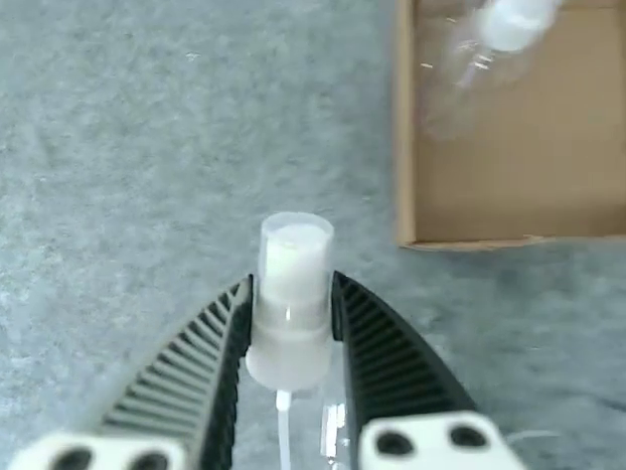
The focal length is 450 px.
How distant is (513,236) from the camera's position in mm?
300

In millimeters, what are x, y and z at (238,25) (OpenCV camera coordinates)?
(-54, -151, 330)

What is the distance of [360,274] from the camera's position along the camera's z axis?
30.4 centimetres

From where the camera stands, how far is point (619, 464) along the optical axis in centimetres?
28.2

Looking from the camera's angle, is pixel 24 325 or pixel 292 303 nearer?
pixel 292 303

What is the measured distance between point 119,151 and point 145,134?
0.89 inches

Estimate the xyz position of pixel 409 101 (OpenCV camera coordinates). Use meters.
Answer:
(0.054, -0.075, 0.255)

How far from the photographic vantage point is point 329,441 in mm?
293

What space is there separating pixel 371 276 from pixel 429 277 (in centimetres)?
3.8

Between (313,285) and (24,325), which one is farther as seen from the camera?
(24,325)

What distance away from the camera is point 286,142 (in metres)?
0.317

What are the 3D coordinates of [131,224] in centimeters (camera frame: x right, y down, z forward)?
(-12.8, -0.7, 32.1)

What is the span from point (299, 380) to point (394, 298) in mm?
182

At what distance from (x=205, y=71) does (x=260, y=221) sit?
116mm

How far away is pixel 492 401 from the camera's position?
0.291 m

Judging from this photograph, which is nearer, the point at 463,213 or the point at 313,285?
the point at 313,285

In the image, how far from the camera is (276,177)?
314 millimetres

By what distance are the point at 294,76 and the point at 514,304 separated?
0.215 m

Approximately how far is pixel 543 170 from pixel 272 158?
18.2 cm

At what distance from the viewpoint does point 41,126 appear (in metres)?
0.336

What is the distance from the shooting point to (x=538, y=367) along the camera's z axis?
0.292m
